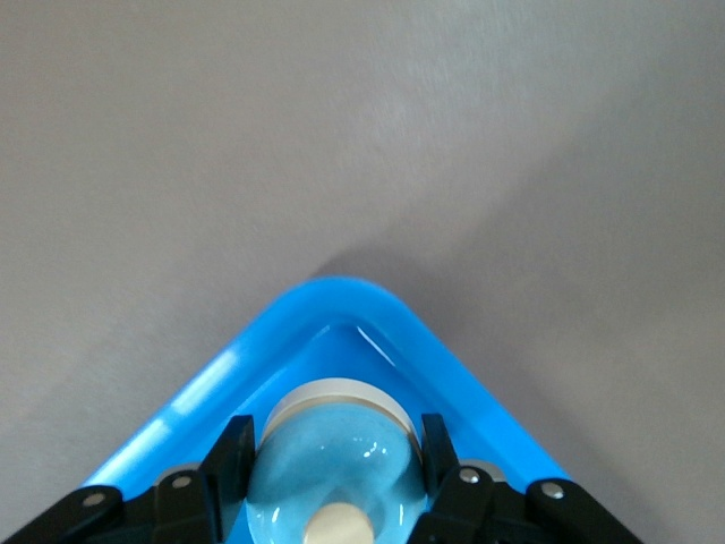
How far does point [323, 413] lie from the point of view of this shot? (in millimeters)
~139 millimeters.

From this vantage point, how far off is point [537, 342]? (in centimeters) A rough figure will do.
~20 centimeters.

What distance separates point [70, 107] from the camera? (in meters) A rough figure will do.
~0.19 meters.

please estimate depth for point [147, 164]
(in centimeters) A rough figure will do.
~20 centimeters.

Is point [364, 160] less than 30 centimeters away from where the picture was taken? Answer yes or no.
Yes.

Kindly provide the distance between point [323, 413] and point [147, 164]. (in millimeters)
~139 millimeters.

